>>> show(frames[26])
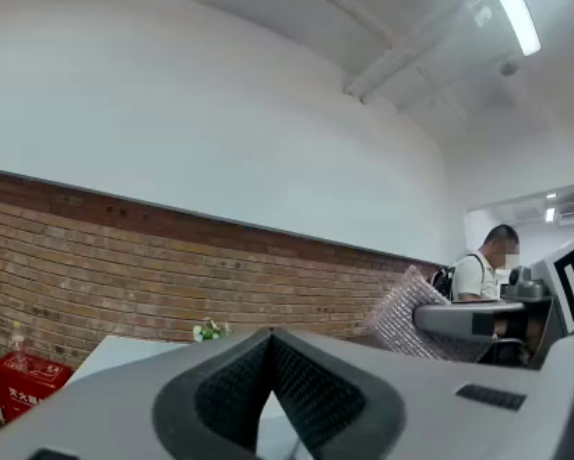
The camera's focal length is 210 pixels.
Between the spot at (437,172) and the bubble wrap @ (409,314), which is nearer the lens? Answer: Weighing the bubble wrap @ (409,314) against the spot at (437,172) for camera distance, the nearer is the bubble wrap @ (409,314).
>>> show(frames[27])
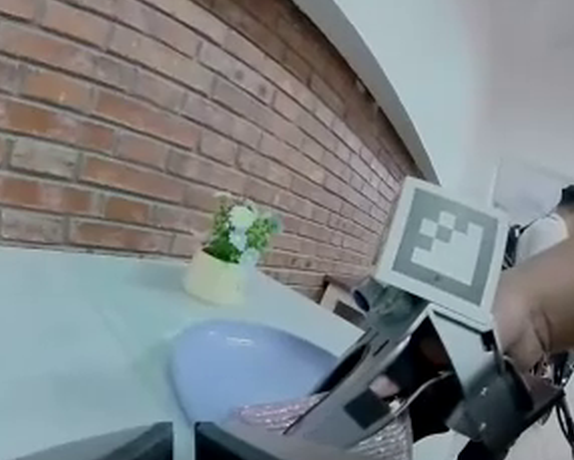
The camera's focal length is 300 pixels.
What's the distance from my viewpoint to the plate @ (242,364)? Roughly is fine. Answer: In this image, the depth of the plate @ (242,364) is roughly 0.3 metres.
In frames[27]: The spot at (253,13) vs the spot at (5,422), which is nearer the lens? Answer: The nearer to the camera, of the spot at (253,13) and the spot at (5,422), is the spot at (5,422).
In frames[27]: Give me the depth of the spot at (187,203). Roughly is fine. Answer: The distance between the camera and the spot at (187,203) comes out to 0.6 metres.
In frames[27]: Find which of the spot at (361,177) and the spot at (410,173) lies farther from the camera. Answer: Of the two, the spot at (361,177) and the spot at (410,173), the farther is the spot at (410,173).
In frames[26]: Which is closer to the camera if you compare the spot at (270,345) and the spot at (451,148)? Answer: Weighing the spot at (270,345) against the spot at (451,148) for camera distance, the nearer is the spot at (270,345).
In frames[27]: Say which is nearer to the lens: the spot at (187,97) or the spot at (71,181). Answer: Comparing how far the spot at (187,97) and the spot at (71,181) are from the camera, the nearer is the spot at (71,181).
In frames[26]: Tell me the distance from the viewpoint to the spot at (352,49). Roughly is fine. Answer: From the lens, the spot at (352,49) is about 1.5 metres away.
